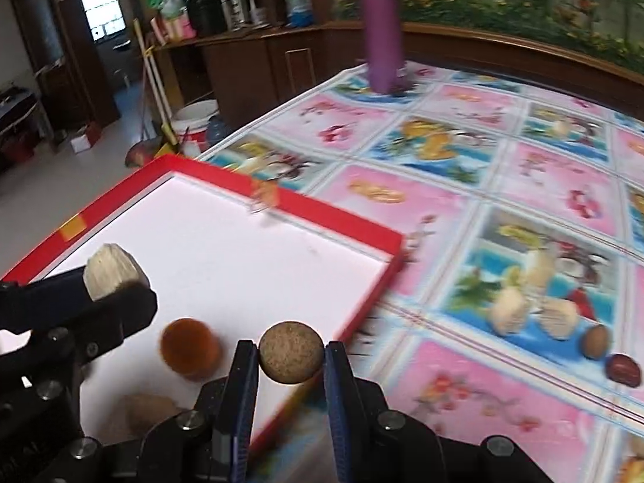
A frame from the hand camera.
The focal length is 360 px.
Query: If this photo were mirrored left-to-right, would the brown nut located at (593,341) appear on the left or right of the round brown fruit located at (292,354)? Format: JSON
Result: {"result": "left"}
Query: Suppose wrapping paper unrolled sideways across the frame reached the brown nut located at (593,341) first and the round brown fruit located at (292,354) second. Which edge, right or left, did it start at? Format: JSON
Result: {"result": "right"}
